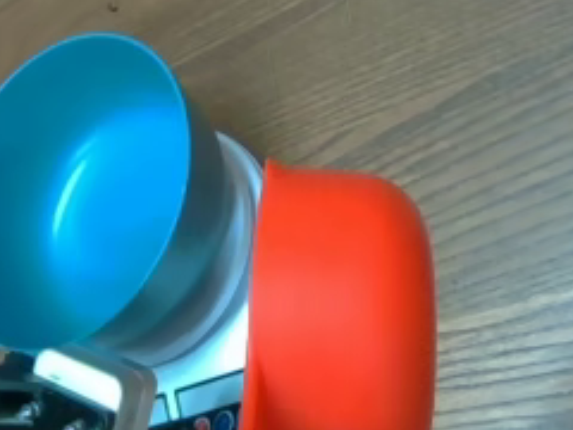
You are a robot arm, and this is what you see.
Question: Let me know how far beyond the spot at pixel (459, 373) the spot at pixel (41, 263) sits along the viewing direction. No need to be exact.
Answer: Measured from the camera, the spot at pixel (41, 263) sits behind the spot at pixel (459, 373) by 82 millimeters.

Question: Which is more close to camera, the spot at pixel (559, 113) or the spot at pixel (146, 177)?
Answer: When the spot at pixel (559, 113) and the spot at pixel (146, 177) are compared by distance to the camera, the closer is the spot at pixel (559, 113).

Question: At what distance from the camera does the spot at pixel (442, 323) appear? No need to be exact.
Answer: The spot at pixel (442, 323) sits 376 millimeters from the camera.

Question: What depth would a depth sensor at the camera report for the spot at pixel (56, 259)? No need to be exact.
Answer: The distance from the camera to the spot at pixel (56, 259) is 451 millimeters.

